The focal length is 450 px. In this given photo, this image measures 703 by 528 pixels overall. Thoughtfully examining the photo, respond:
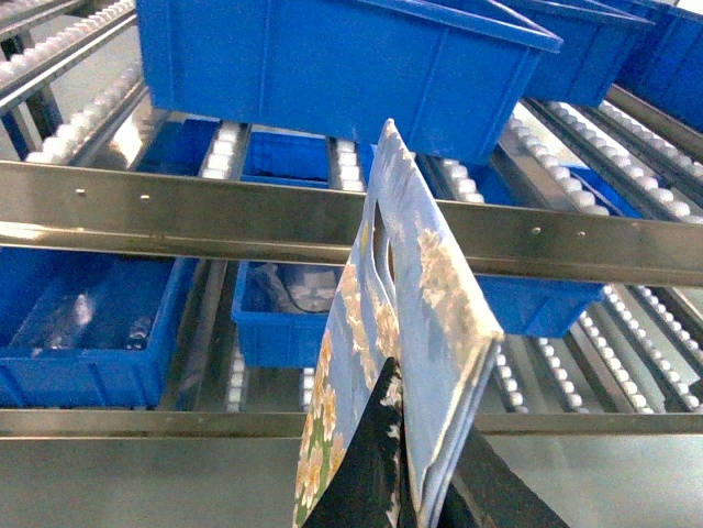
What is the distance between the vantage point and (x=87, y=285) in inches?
40.81

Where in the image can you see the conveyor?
(219, 208)

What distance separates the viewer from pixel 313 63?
0.490 metres

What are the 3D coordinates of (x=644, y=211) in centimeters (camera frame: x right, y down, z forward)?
(38.9, -8.7, 60.9)

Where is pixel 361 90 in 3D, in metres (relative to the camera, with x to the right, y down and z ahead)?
(-0.001, -0.216, 0.518)

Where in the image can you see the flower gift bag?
(428, 274)

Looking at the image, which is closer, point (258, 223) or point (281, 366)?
point (258, 223)

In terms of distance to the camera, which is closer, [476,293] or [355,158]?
[476,293]

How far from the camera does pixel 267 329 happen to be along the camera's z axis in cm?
84.0

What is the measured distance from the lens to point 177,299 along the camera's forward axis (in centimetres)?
86.7

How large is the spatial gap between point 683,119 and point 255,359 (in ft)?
3.225

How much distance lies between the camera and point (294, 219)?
44.8 centimetres

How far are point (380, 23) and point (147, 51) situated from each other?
0.250m

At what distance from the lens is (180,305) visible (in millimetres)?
892

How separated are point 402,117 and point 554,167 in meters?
0.233

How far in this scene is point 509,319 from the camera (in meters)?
0.929

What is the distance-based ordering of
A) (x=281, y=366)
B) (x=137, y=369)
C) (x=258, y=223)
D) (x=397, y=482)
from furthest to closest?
(x=281, y=366), (x=137, y=369), (x=258, y=223), (x=397, y=482)

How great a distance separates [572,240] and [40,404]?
89.1cm

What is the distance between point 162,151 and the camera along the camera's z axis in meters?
0.539
